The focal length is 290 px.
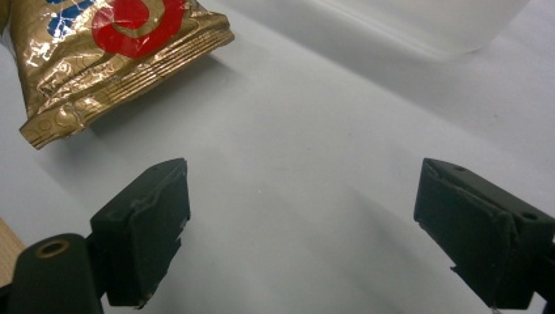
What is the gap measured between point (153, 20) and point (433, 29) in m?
0.158

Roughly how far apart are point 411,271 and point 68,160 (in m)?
0.165

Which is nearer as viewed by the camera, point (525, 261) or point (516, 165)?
point (525, 261)

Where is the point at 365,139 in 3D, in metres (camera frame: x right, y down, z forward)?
(0.044, -0.009, 0.142)

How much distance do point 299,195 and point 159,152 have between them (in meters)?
0.072

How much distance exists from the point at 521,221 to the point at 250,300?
3.63 inches

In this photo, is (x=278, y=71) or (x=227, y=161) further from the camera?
(x=278, y=71)

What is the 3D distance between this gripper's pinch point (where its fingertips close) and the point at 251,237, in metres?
0.036

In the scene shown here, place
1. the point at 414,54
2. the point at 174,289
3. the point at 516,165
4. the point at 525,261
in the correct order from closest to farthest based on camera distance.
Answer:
the point at 525,261 → the point at 174,289 → the point at 516,165 → the point at 414,54

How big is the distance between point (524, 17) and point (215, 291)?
0.234 metres

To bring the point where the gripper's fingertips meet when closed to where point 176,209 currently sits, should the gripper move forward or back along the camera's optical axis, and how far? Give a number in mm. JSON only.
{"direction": "back", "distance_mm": 30}

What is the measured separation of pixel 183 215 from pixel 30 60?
0.322 feet

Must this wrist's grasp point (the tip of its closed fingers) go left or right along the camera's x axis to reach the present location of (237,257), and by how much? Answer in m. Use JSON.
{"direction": "left", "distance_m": 0.025}

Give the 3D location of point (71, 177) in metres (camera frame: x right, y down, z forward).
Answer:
(-0.098, 0.010, 0.135)

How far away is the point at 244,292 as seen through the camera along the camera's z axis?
0.373 ft

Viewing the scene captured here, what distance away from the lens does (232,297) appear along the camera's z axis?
0.113m

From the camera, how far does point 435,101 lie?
15.0 centimetres

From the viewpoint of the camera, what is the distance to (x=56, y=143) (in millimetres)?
142

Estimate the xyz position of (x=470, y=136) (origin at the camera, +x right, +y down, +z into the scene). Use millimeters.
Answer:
(97, -10, 142)

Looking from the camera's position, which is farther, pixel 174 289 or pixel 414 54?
pixel 414 54

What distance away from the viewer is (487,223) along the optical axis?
2.61 inches

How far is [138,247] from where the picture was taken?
64mm

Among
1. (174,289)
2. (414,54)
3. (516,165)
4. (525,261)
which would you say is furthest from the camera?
(414,54)

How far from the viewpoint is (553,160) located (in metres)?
0.137

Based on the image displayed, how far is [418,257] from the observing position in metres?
0.119

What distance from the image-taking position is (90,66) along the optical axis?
11.9 centimetres

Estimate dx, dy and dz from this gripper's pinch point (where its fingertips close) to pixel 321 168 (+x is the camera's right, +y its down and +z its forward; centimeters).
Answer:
(1.2, -0.1, 2.3)
